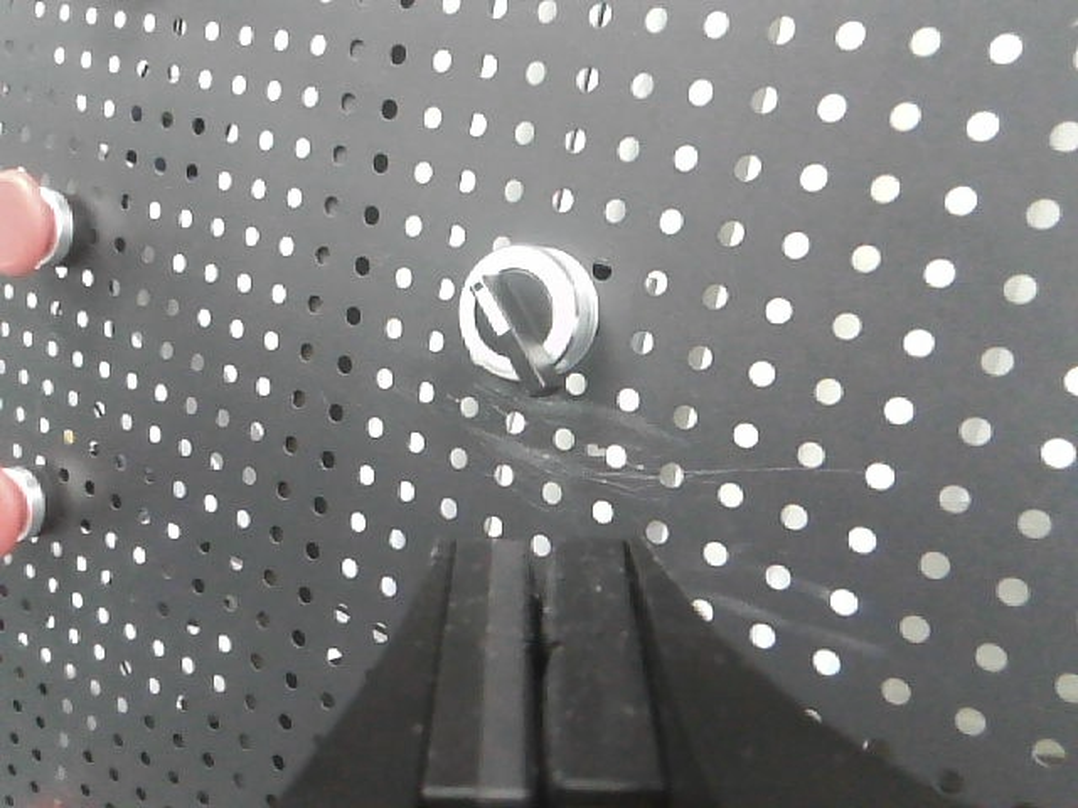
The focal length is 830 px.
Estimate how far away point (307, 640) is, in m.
0.296
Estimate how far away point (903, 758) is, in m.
0.210
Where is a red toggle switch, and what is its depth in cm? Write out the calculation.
Location: (36, 214)
Endpoints: (37, 180), (37, 270)
Size in pixels = 270 - 180 = 90 px
True size ≈ 3.3 cm
Distance = focal length × true size / size in pixels = 830 × 3.3 / 90 = 30.4 cm
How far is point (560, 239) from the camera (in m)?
0.243
